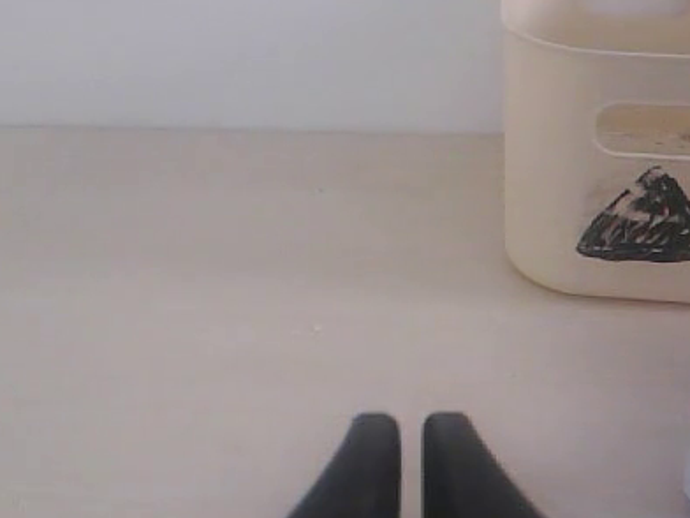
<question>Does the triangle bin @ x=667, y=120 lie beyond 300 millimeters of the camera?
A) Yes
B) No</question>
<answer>A</answer>
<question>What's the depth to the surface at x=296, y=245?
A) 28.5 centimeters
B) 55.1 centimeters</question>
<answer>B</answer>
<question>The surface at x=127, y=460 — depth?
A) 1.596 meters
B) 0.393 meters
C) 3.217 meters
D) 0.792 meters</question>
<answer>B</answer>
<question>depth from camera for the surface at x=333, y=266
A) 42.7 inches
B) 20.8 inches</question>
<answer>B</answer>
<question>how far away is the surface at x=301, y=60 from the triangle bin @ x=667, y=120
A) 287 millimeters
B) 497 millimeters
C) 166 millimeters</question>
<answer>A</answer>
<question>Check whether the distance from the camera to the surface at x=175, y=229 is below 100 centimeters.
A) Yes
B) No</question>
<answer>A</answer>
